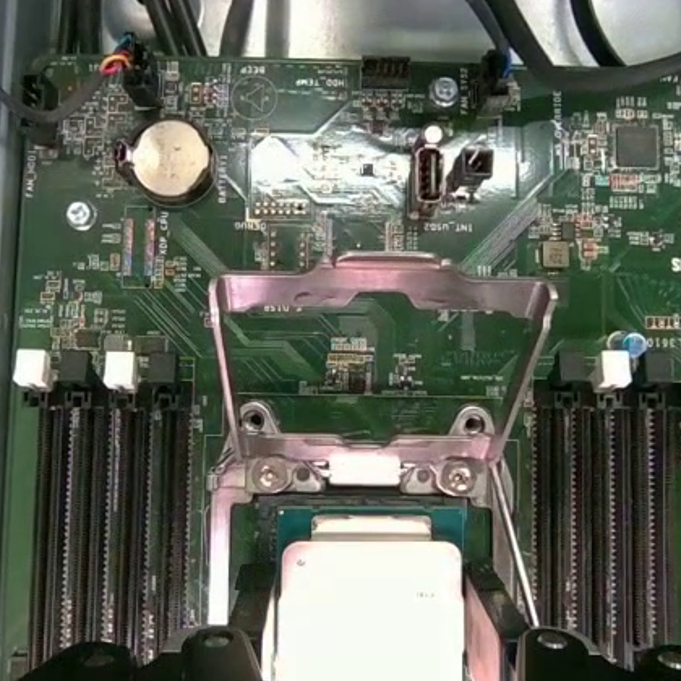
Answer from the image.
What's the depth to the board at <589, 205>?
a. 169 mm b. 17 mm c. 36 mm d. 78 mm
a. 169 mm

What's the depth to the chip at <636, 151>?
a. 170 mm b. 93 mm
a. 170 mm

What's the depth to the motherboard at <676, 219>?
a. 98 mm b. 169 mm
b. 169 mm

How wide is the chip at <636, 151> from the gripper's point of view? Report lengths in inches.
0.5 in.

